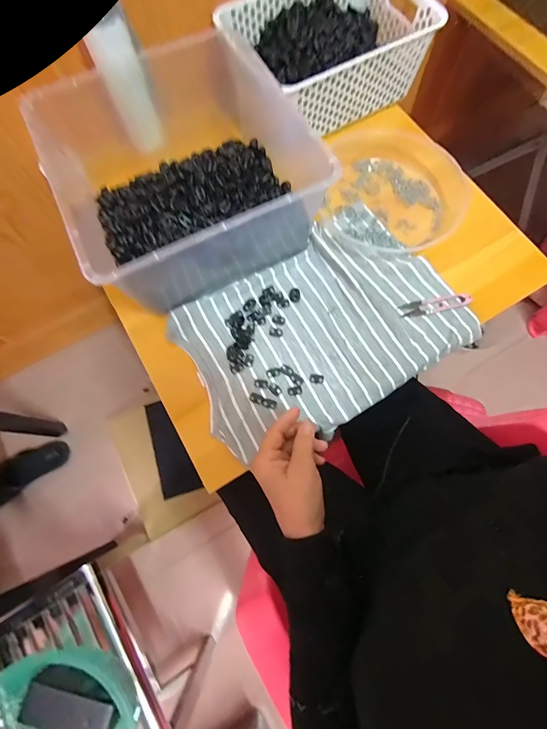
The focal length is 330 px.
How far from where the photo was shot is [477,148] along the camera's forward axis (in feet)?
3.586

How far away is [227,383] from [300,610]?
0.864ft

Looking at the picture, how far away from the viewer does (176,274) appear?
0.467 metres

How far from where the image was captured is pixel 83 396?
3.075ft

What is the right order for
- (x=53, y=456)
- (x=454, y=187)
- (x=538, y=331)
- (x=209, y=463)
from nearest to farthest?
(x=209, y=463)
(x=454, y=187)
(x=53, y=456)
(x=538, y=331)

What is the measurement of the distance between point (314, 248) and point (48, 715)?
76.0 centimetres

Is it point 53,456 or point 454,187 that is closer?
point 454,187

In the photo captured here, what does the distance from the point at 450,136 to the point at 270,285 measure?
1.089 m

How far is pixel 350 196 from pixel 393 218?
3.09 inches

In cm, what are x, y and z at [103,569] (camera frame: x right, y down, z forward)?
(-39.8, 47.9, 76.6)

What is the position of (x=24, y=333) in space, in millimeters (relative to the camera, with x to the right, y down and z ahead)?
(-660, -82, 868)

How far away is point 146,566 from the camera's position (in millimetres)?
832

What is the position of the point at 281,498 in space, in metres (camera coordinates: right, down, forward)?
(0.007, 0.132, 0.322)

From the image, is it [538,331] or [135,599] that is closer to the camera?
[135,599]

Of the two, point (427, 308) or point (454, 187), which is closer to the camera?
point (427, 308)

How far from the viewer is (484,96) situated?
0.952 m

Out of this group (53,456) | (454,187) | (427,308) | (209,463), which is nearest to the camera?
(209,463)

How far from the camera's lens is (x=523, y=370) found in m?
1.020

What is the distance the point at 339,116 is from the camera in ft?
1.784

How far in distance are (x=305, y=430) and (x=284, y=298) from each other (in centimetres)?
20.6

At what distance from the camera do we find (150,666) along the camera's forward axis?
2.307ft

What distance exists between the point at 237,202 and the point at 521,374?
1021 mm

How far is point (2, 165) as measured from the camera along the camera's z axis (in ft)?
1.736
